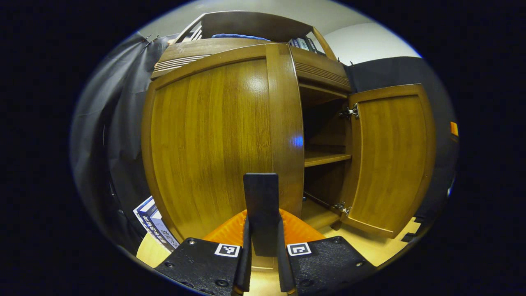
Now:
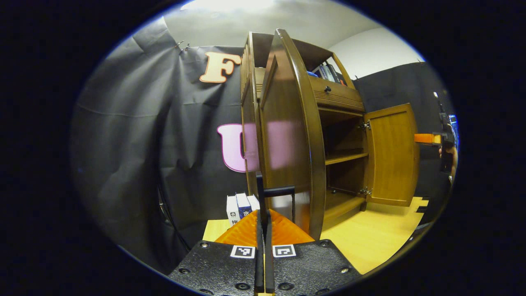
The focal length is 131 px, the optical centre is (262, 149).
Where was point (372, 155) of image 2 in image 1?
[357, 158]
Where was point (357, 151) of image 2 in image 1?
[336, 151]
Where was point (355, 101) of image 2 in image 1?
[337, 76]
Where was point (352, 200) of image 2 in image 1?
[323, 215]
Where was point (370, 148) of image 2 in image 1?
[355, 147]
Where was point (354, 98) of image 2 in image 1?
[335, 72]
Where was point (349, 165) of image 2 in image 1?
[323, 168]
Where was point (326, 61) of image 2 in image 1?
[305, 35]
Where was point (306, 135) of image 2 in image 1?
moved
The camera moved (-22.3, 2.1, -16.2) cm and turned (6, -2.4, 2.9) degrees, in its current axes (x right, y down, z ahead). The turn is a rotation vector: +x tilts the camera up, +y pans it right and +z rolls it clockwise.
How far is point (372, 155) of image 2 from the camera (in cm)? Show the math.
Same point in image 1: (357, 158)
Lens distortion: too large to triangulate
Estimated depth ≈ 47.5 cm
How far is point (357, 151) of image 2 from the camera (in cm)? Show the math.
Same point in image 1: (336, 151)
Lens distortion: too large to triangulate
Estimated depth ≈ 57.2 cm
